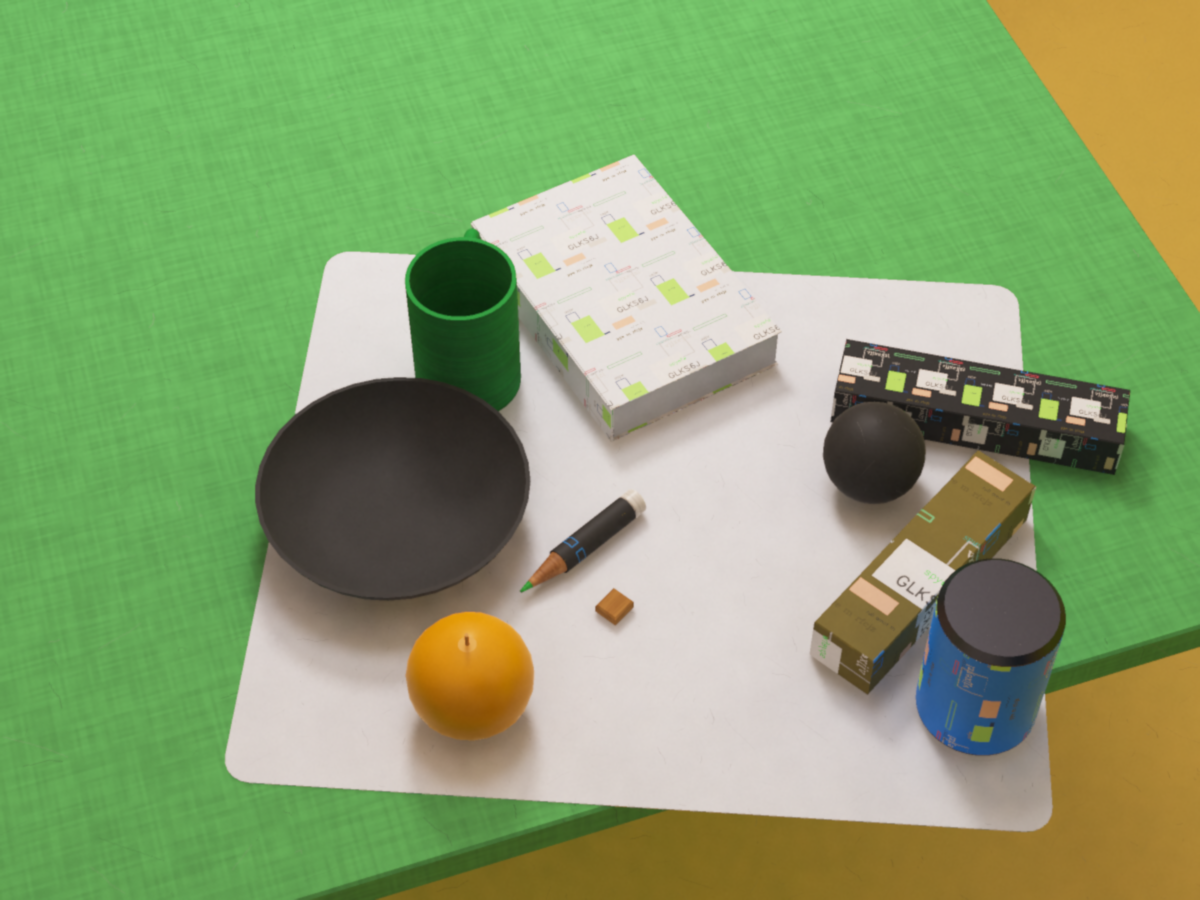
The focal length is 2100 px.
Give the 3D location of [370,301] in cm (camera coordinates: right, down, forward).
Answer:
(-16.3, -10.6, 149.2)

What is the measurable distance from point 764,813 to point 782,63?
0.657 meters

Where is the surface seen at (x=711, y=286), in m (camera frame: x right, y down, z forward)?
(0.077, -0.113, 1.453)

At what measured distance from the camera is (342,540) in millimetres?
1360

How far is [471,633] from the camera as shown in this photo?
1.238m

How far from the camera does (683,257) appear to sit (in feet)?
4.822

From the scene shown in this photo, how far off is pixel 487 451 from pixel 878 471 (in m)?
0.257

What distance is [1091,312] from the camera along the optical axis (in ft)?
4.878

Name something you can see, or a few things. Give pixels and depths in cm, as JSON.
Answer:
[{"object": "box", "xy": [919, 570], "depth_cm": 130.5}, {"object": "ball", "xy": [874, 452], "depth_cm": 133.4}]

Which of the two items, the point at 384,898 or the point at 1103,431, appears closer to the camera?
the point at 1103,431

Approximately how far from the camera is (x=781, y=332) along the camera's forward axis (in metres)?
1.429

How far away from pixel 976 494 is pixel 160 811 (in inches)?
21.39

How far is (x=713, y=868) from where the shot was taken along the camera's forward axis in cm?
197.3

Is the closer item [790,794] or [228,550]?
[790,794]

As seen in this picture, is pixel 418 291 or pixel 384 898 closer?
pixel 418 291

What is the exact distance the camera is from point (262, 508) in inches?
52.48

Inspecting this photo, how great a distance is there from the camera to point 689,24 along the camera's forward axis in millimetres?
1673

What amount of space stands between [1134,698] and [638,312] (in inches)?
34.98
